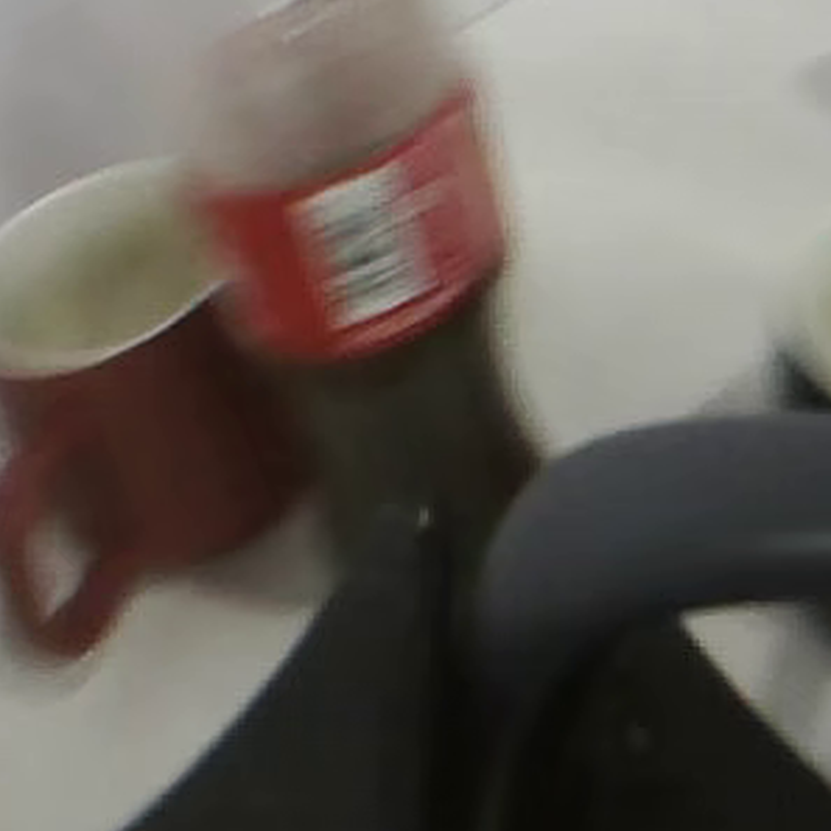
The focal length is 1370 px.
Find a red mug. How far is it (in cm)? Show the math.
Location: (152, 449)
Edges: (15, 217), (169, 568)
Size in pixels = √((169 - 15)² + (568 - 217)²) = 383 px
True size ≈ 10.5 cm
Depth = focal length × true size / size in pixels = 1370 × 10.5 / 383 = 37.6 cm
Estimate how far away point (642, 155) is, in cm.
47.4
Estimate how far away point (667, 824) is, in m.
0.071
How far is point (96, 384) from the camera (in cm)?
33.0
